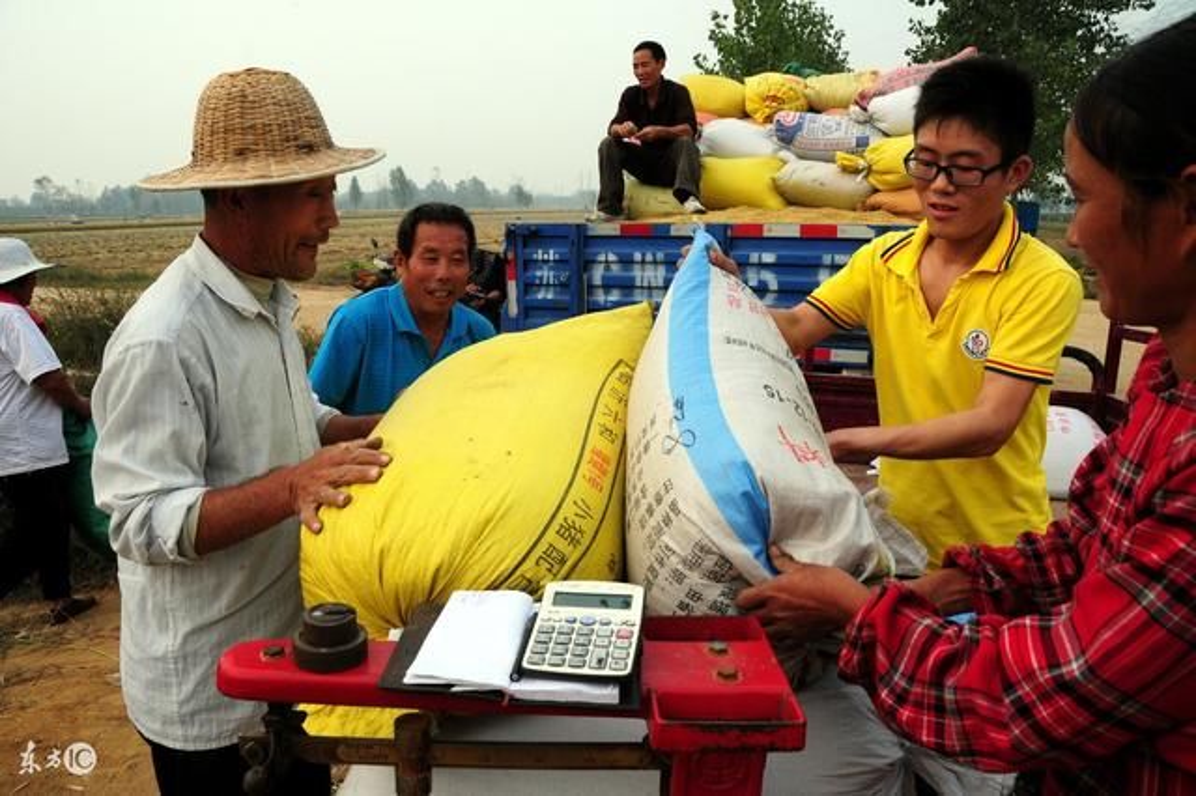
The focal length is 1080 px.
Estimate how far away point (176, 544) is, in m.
1.61
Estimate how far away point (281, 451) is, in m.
1.83
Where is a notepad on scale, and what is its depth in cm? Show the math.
Pixel: (494, 653)
Edges: (430, 630), (619, 697)
Size in the image = √((619 - 430)² + (697 - 630)²) = 201 px
Actual size ≈ 23.5 cm
Distance = focal length × actual size / size in the image = 1080 × 23.5 / 201 = 126.3 cm
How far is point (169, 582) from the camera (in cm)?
174.4
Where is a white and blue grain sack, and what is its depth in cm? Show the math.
Pixel: (731, 453)
Edges: (697, 232), (754, 583)
Size in the image = √((754 - 697)² + (583 - 232)²) = 356 px
Actual size ≈ 52.4 cm
Distance = focal length × actual size / size in the image = 1080 × 52.4 / 356 = 159.0 cm
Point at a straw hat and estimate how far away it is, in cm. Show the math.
Pixel: (258, 137)
Edges: (139, 184), (380, 150)
Size in the image = √((380 - 139)² + (184 - 150)²) = 243 px
Actual size ≈ 40.3 cm
Distance = focal length × actual size / size in the image = 1080 × 40.3 / 243 = 179.1 cm
